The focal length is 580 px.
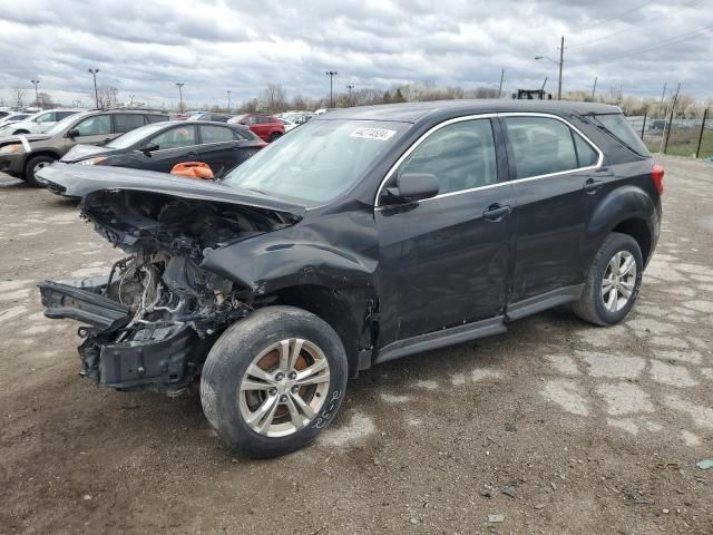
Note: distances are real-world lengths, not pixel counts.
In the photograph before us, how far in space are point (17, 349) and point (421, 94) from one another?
29810 mm

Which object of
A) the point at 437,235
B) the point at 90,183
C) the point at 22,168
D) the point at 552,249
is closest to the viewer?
the point at 90,183

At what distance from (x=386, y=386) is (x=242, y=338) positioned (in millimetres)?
1327

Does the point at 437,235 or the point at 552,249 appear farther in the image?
the point at 552,249

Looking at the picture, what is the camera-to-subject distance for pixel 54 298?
138 inches

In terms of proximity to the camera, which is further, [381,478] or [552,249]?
[552,249]

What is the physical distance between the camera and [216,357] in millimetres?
2783

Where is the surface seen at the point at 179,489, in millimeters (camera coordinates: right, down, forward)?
(-845, 1064, 2764)

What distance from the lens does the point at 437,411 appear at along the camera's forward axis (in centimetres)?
347

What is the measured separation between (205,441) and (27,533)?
36.2 inches

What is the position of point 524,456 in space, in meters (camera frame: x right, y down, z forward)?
(0.88, 1.00, 3.04)

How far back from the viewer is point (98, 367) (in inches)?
115

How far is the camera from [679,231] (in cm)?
843

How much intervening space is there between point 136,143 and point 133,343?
7.91 metres

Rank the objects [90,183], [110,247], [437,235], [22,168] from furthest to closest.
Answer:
[22,168]
[110,247]
[437,235]
[90,183]

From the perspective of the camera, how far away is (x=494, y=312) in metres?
3.89

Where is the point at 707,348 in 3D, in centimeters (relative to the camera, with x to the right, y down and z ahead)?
(266, 61, 437)

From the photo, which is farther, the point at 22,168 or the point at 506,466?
the point at 22,168

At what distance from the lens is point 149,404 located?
3.55 m

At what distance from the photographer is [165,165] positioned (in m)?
9.59

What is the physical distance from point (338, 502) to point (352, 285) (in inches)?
42.6

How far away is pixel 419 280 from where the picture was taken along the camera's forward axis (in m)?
3.40

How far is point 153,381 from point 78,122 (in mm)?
11453
